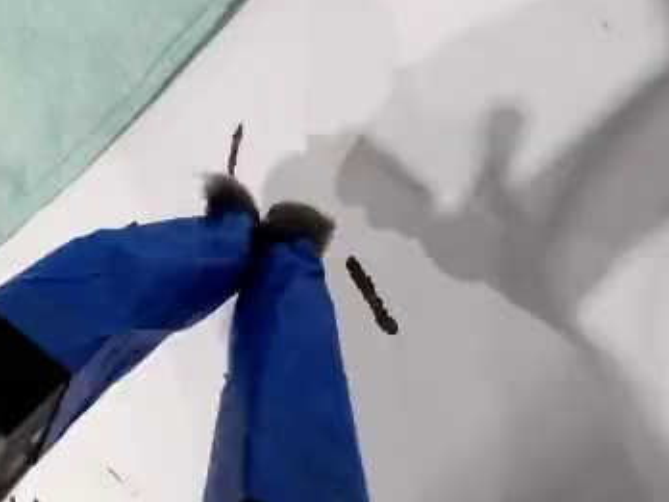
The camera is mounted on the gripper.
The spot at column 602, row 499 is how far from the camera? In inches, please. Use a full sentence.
The spot at column 602, row 499 has a depth from the camera of 6.2 inches.
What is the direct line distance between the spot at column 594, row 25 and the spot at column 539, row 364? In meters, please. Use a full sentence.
The actual distance between the spot at column 594, row 25 and the spot at column 539, row 364 is close to 0.053 meters.
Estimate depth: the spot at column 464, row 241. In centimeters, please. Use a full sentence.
The distance from the camera to the spot at column 464, row 241 is 16.0 centimeters.
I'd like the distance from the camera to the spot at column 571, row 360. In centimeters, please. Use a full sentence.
The spot at column 571, row 360 sits 15.4 centimeters from the camera.
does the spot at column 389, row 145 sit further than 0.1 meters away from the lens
Yes
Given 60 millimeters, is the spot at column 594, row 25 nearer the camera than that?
No
